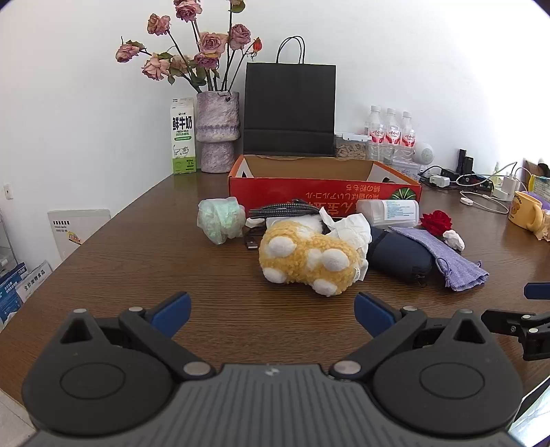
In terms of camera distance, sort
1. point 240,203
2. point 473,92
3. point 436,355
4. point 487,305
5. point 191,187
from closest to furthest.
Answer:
point 436,355
point 487,305
point 240,203
point 191,187
point 473,92

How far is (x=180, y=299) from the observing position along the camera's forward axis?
11.9cm

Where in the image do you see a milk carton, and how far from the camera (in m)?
[184,136], 0.697 m

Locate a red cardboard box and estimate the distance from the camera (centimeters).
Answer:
(323, 193), 39.2 centimeters

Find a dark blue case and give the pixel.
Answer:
(399,256)

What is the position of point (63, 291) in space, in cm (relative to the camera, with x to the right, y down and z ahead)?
(-25.1, 7.3, 22.4)

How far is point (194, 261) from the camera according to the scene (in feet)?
0.99

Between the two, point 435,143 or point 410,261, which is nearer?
point 410,261

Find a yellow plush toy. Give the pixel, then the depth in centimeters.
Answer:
(306,258), 23.8 centimeters

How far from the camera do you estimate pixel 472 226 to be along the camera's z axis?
0.42 m

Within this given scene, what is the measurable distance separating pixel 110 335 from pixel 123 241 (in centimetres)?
30.9

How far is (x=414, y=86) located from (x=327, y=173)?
531 mm

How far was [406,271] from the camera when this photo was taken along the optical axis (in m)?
0.26

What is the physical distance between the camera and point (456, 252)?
307mm

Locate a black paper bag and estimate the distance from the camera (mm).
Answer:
(289,110), 661 mm

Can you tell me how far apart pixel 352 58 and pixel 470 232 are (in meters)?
0.65

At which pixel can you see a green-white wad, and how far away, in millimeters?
[220, 220], 311 millimeters

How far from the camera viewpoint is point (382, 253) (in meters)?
0.28

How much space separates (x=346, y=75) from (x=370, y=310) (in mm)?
825

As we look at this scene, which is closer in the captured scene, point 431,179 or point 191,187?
point 191,187

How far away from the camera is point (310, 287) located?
26.2 centimetres

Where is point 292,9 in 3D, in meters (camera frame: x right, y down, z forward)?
(0.062, -0.721, 0.606)

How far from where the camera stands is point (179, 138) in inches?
27.40
